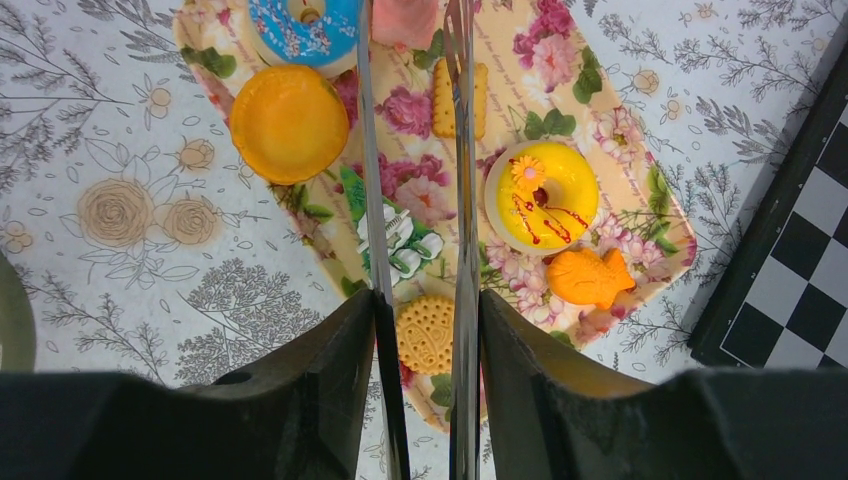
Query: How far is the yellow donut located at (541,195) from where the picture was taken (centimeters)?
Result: 24.6 centimeters
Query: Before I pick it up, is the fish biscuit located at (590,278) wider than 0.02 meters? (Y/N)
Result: Y
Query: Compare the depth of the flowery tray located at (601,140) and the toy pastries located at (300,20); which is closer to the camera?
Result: The toy pastries
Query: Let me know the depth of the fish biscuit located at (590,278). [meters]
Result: 0.266 meters
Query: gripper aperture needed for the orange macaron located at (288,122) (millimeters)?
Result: 61 millimeters
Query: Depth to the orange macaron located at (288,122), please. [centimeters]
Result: 23.3 centimeters
